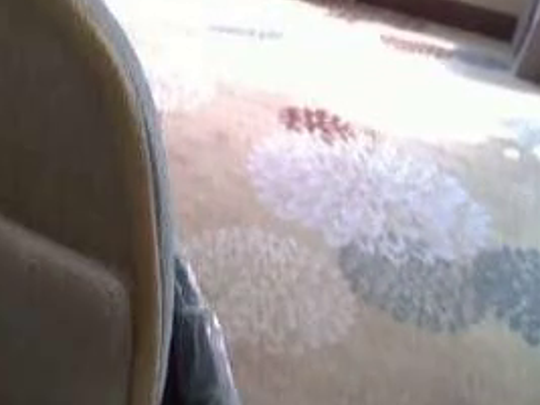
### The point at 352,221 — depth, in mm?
approximately 1468 mm

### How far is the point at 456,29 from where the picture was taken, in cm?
approximately 318.7 cm

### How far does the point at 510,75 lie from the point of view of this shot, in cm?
approximately 270.6 cm

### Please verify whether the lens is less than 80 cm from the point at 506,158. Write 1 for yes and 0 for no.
0

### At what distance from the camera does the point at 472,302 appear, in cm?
approximately 129.9 cm

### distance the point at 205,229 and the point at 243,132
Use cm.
approximately 47.5 cm

